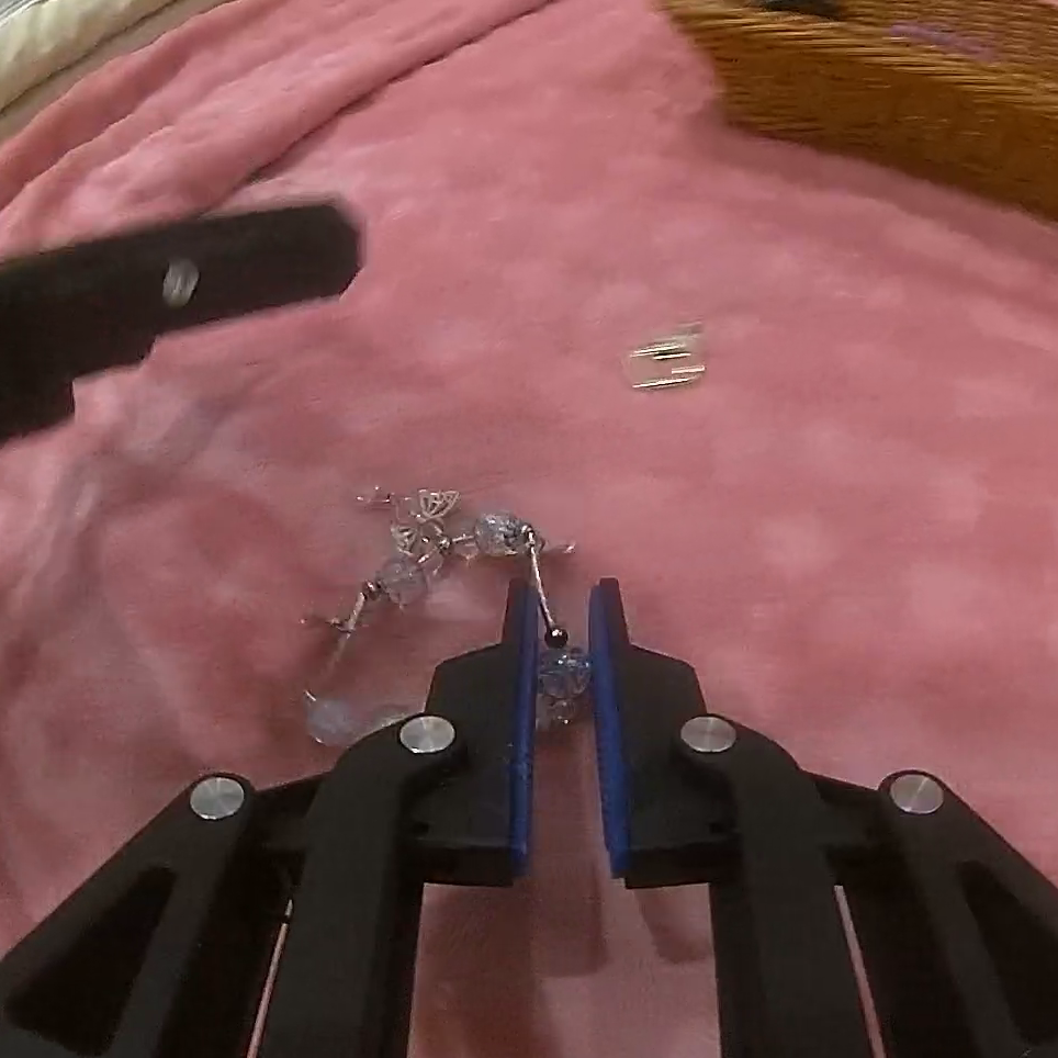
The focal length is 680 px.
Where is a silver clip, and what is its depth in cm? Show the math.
Location: (673, 359)
Opposite edges: (628, 362), (701, 352)
Span in the image = √((701 − 628)² + (362 − 352)²) = 74 px
True span ≈ 2.0 cm
Distance from the camera = focal length × true span / span in the image = 680 × 2.0 / 74 = 18.4 cm
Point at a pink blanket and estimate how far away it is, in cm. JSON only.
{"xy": [1020, 513], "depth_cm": 13.3}
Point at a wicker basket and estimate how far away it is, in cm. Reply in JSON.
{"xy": [1008, 97], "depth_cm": 16.5}
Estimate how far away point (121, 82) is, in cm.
31.1
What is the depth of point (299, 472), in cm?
16.0
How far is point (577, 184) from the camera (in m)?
0.233
